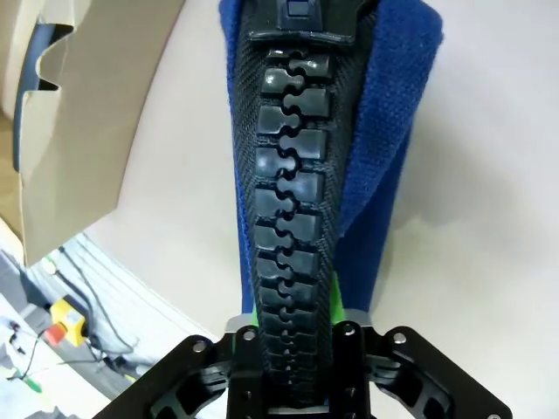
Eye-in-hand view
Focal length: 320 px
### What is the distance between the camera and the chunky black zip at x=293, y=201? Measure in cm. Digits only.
6.0

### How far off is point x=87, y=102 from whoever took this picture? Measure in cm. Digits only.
12.0

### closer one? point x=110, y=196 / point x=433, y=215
point x=433, y=215

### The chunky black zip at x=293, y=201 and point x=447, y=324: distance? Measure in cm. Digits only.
16.1

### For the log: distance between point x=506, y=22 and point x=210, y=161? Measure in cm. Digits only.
16.7

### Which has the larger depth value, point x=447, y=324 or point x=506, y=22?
point x=447, y=324

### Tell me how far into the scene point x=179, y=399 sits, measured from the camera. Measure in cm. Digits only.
8.2

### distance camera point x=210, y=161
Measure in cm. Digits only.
17.0

